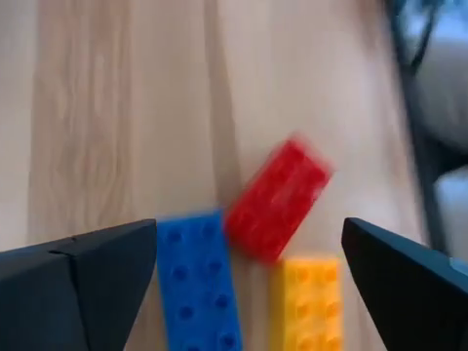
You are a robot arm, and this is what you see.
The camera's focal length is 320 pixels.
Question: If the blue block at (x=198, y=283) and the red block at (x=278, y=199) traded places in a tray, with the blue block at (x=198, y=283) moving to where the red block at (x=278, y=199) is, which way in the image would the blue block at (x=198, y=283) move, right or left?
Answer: Right.

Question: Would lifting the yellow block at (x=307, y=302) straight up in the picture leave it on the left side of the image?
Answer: No.

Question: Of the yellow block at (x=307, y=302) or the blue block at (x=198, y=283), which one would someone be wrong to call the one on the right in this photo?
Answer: The blue block.

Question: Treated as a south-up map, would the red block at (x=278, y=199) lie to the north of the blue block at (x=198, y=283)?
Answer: No.

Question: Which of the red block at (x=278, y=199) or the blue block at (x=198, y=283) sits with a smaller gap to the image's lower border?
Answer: The blue block.

